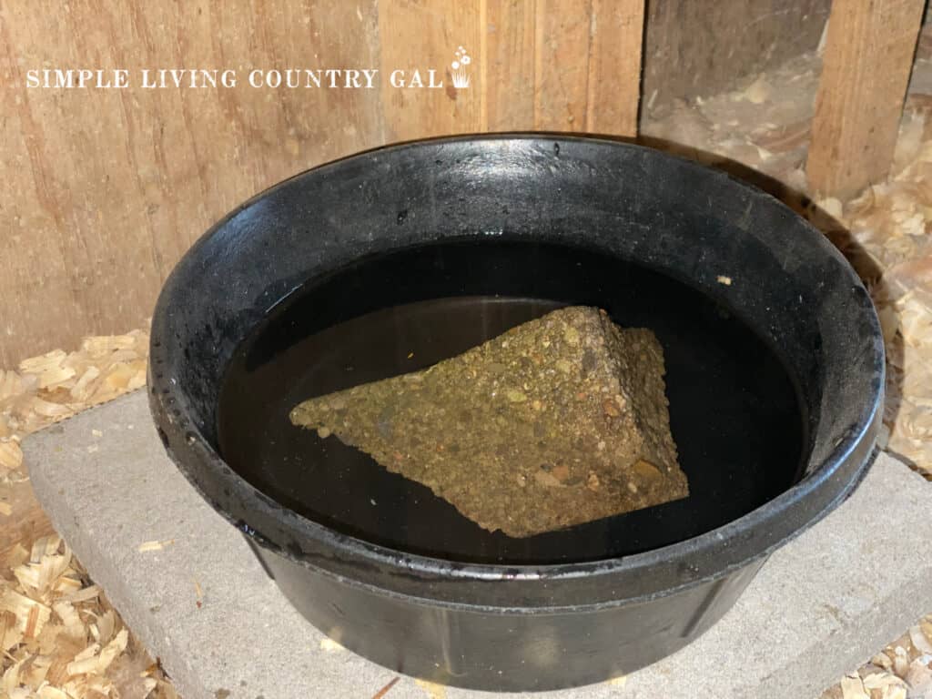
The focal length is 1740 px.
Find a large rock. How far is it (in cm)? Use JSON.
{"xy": [522, 424], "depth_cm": 84.9}
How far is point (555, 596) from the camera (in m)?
0.701
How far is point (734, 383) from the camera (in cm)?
86.5
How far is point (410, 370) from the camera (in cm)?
87.6
